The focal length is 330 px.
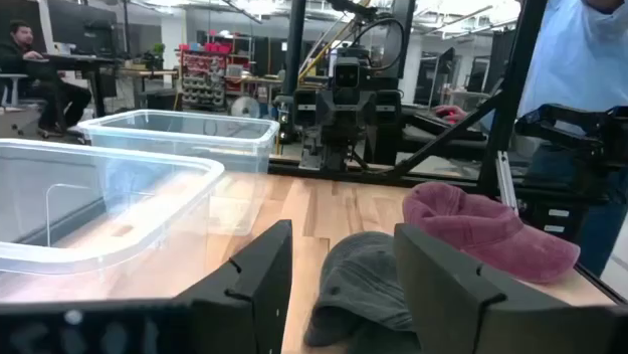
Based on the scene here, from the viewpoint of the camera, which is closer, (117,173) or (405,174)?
(117,173)

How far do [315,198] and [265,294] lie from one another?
0.679 meters

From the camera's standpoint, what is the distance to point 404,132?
1.218 metres

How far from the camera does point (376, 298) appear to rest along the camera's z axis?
0.310m

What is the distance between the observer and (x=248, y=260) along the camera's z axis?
0.245ft

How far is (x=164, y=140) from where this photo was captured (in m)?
0.483

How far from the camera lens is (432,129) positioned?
1169mm

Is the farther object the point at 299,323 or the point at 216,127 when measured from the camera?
the point at 216,127

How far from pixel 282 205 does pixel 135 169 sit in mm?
344

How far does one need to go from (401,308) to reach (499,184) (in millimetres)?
662

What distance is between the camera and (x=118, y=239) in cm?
18.7

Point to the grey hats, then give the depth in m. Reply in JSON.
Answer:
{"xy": [365, 287], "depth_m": 0.316}

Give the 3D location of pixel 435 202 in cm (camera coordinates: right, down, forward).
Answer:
(20.3, 4.3, 54.0)

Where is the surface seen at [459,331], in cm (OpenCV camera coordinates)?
(3.1, 3.3, 6.8)

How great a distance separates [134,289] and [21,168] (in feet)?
0.940

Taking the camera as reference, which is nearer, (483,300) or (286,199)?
(483,300)

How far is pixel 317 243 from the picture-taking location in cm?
54.0

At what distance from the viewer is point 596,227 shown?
0.902 metres
